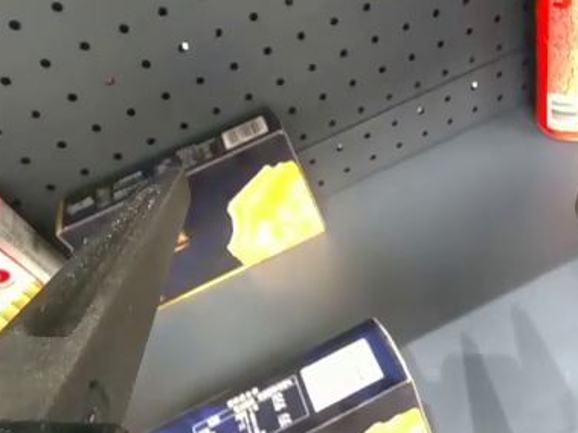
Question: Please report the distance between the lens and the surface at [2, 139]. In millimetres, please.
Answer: I'd estimate 334 millimetres.

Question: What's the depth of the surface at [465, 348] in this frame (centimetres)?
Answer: Roughly 30.6 centimetres from the viewpoint.

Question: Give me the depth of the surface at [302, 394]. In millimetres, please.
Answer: Estimated at 209 millimetres.

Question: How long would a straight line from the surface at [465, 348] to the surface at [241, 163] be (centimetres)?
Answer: Roughly 19.1 centimetres.

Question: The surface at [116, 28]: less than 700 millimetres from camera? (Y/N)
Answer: Y

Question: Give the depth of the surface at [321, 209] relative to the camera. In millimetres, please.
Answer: About 433 millimetres.

